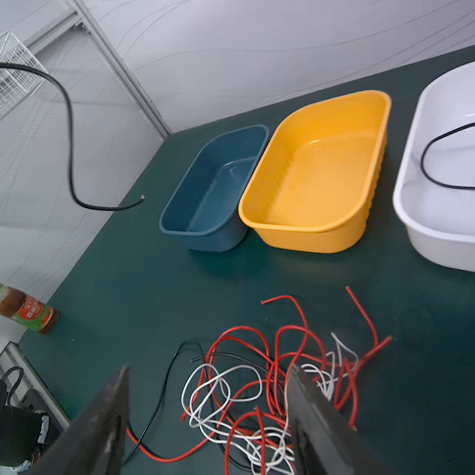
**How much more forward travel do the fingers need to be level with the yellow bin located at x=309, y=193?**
The yellow bin located at x=309, y=193 is 33.0 centimeters ahead.

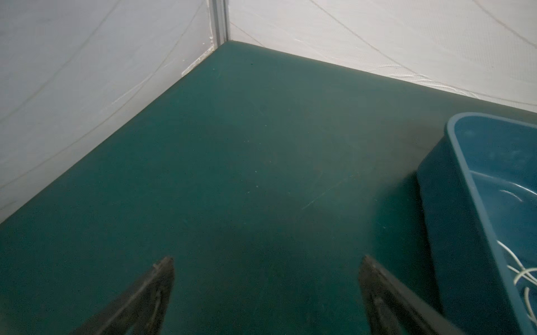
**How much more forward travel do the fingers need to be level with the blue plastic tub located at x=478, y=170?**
The blue plastic tub is 12.2 centimeters ahead.

